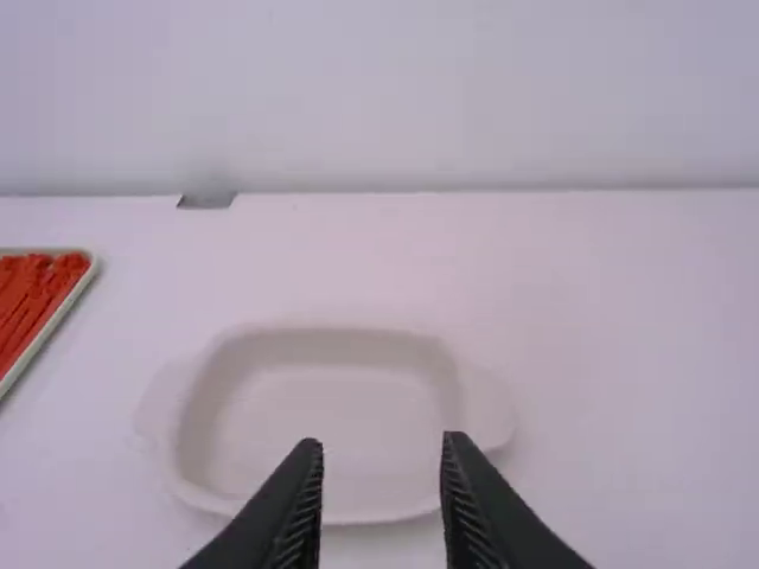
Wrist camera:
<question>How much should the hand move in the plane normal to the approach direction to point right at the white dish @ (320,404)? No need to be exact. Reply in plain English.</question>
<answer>The sideways and vertical offset from the gripper's axis to the white dish @ (320,404) is 5 cm left and 15 cm down.</answer>
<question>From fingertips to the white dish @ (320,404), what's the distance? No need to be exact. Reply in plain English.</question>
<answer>Distance from the claw tips to the white dish @ (320,404) is estimated at 26 cm.</answer>
